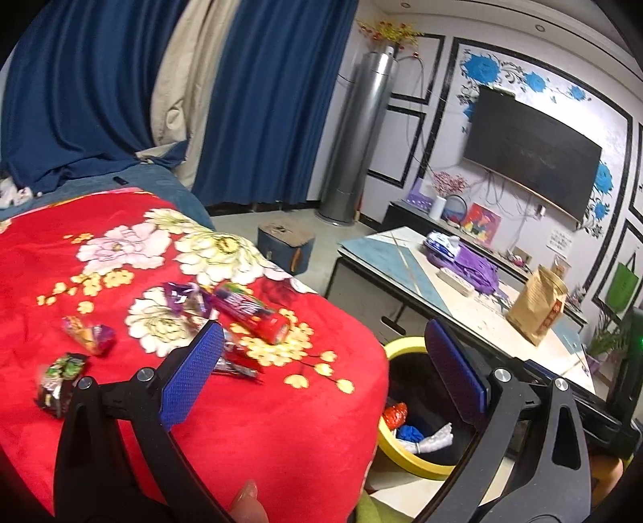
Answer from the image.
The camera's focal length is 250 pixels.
Which is farther from the spot the photo was taken from, the spot at (495, 235) or the spot at (418, 302)?
My answer is the spot at (495, 235).
Judging from the image, how far is the spot at (149, 167) from the spot at (495, 235)?
2.545m or so.
Between the spot at (235, 198) and the spot at (451, 415), how far is it?
Estimated: 1.996m.
